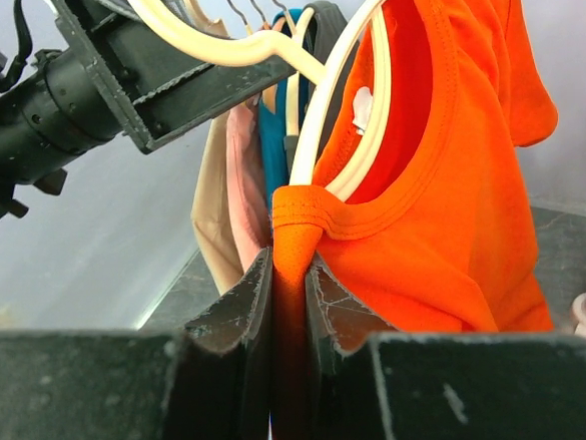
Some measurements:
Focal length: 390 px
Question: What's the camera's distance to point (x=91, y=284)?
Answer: 83.6 cm, roughly.

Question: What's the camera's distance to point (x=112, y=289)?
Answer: 87.6 cm, roughly.

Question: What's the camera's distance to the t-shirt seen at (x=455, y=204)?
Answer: 19.3 cm, roughly.

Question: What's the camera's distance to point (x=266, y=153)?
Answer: 34.9 cm, roughly.

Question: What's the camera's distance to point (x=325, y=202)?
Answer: 13.4 cm, roughly.

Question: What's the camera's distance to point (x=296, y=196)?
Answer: 12.9 cm, roughly.

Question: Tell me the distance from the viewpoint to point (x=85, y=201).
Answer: Estimated at 78.7 cm.

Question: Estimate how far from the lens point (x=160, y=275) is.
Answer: Its depth is about 96.3 cm.

